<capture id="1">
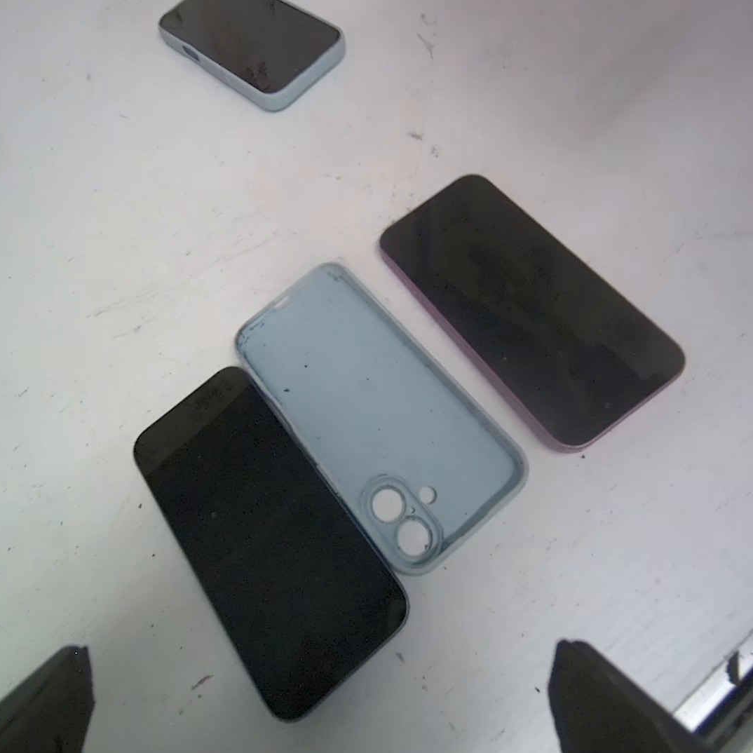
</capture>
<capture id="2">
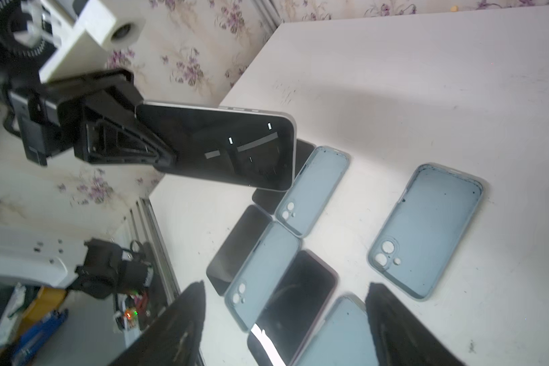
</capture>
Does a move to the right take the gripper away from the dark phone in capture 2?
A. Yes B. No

A

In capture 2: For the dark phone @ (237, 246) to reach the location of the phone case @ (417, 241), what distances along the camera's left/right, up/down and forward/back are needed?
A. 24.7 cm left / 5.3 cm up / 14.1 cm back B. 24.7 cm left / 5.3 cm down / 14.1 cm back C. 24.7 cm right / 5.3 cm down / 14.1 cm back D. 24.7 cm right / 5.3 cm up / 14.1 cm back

D

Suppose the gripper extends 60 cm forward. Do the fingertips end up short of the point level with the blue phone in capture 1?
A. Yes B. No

B

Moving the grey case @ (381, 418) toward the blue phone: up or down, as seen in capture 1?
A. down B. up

B

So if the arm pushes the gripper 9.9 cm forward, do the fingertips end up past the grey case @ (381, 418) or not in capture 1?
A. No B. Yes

A

